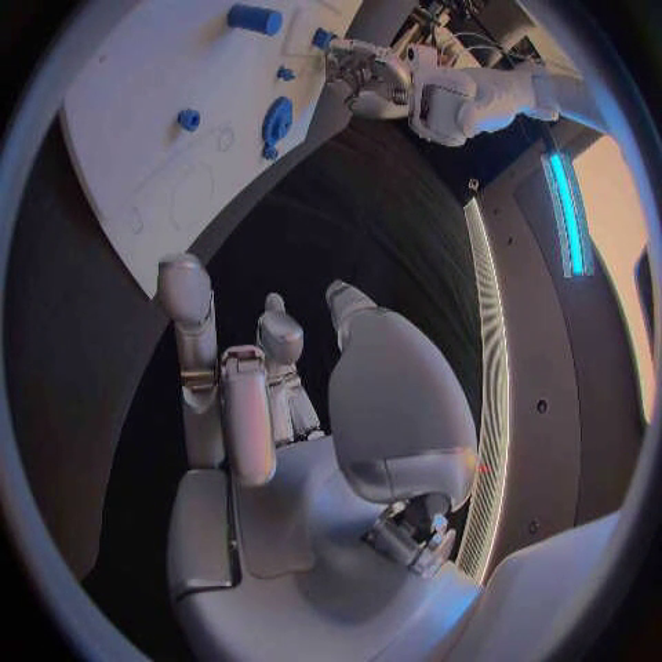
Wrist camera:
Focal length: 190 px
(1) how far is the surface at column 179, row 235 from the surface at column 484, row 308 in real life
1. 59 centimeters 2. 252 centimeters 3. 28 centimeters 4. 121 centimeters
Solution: 2.
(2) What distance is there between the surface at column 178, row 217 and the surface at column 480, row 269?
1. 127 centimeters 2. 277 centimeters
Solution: 2.
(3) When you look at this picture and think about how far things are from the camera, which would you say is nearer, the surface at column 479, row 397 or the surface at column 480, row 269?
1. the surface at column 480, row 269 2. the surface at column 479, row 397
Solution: 2.
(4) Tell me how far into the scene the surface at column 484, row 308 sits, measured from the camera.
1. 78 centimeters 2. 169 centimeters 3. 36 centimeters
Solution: 2.
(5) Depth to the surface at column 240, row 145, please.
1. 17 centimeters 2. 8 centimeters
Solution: 1.
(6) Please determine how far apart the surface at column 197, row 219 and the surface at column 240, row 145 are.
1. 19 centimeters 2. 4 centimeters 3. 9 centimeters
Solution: 3.
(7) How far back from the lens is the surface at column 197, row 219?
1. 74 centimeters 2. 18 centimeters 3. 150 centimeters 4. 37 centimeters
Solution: 2.
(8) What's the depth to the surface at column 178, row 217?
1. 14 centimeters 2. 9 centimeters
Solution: 1.
